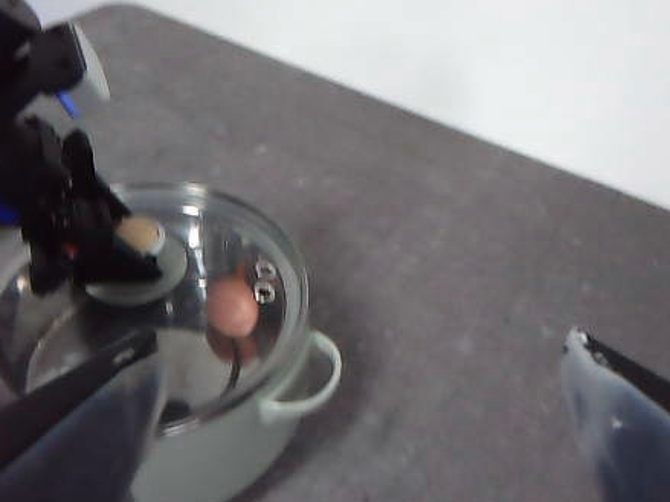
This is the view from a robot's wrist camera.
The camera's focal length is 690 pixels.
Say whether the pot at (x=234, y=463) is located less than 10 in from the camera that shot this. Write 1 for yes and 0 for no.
0
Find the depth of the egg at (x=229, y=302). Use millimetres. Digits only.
566
